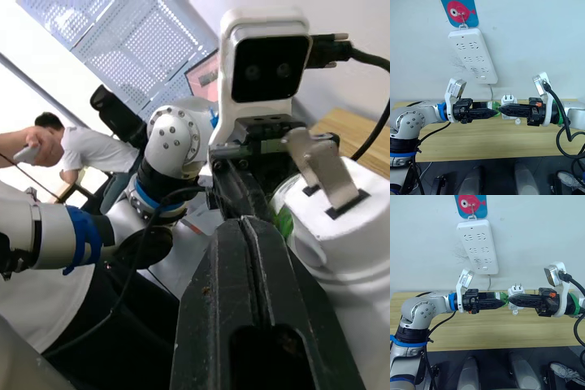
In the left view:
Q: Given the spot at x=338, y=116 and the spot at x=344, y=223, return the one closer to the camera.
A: spot at x=344, y=223
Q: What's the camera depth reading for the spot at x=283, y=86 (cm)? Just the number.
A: 17.1
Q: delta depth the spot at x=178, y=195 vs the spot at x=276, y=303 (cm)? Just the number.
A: 25.3
